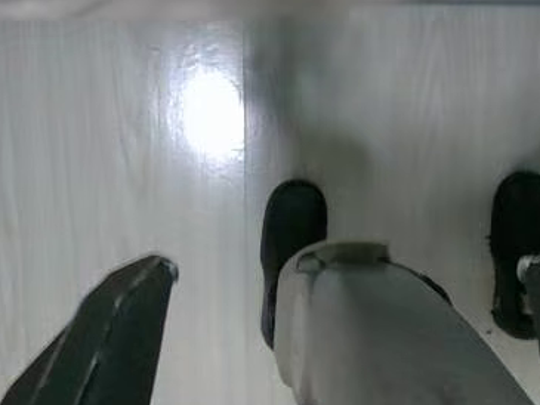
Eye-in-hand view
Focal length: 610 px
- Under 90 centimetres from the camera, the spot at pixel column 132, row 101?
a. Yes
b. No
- a.
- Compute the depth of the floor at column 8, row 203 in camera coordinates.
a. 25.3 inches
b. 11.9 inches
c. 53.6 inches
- a.
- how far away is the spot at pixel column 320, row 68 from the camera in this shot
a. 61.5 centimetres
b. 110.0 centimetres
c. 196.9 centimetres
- a.
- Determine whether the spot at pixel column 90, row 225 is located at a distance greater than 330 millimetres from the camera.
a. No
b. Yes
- b.
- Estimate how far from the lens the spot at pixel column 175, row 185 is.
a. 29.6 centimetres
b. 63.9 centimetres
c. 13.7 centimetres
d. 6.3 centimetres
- b.
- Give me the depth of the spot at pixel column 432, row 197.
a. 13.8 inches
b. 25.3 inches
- b.
